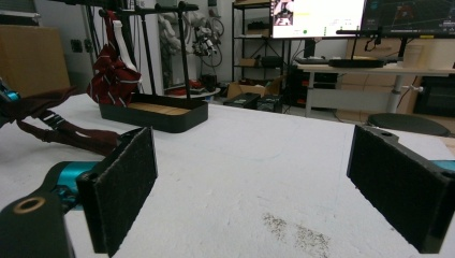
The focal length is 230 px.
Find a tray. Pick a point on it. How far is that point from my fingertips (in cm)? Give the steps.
Where the fingertips would meet: pixel (245, 142), depth ≈ 11.2 cm
Tray: pixel (173, 115), depth ≈ 35.7 cm
Ahead = object depth − fingertip depth = 35.7 − 11.2 = 24.5 cm
Right of the fingertips ≈ -9.1 cm
Down from the fingertips ≈ -2.7 cm
Total distance = √(ahead² + right² + down²) = √(24.5² + (-9.1)² + (-2.7)²) = 26.3 cm
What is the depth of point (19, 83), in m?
1.293
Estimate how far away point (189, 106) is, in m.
0.453
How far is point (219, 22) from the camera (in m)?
3.249
